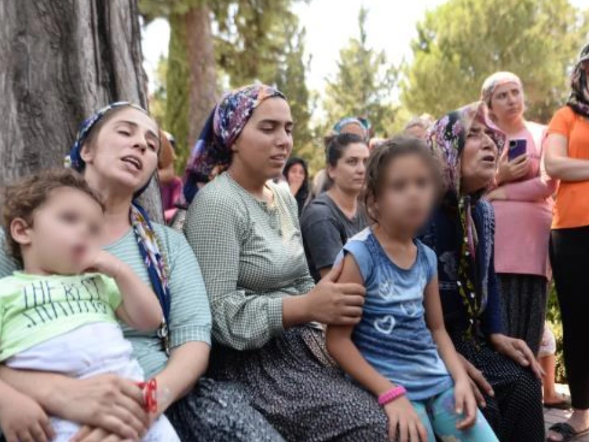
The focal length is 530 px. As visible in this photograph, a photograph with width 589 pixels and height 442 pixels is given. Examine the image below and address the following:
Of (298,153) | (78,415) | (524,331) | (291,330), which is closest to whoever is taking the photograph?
(78,415)

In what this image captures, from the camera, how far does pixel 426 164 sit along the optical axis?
195 cm

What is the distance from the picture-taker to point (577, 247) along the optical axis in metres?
2.88

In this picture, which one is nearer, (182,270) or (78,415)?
(78,415)

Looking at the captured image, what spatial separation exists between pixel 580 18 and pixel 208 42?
17774 mm

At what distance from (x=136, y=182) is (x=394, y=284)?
3.20 ft

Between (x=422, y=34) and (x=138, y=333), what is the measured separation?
74.3 feet

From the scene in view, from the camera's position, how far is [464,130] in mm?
2306

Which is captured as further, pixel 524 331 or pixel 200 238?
pixel 524 331

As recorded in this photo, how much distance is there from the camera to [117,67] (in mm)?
2456

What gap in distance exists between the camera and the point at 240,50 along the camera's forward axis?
12.7m

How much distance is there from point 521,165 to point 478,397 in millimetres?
1643

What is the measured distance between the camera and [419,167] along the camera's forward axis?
1.93 m

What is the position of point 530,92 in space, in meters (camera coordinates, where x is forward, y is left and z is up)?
(20.09, -9.07, 4.94)

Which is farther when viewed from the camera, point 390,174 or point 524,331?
point 524,331

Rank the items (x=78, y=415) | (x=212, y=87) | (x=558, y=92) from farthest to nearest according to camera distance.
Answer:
1. (x=558, y=92)
2. (x=212, y=87)
3. (x=78, y=415)

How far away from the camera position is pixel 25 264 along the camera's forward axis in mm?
1612

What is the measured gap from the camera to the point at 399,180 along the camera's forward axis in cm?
193

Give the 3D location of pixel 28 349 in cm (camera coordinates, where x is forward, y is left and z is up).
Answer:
(144, 70, -34)

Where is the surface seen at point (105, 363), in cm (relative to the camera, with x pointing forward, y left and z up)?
(149, 52, -40)

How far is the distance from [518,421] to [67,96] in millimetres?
2296

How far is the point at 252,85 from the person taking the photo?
2.27 m

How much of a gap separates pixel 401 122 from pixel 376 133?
6.47 metres
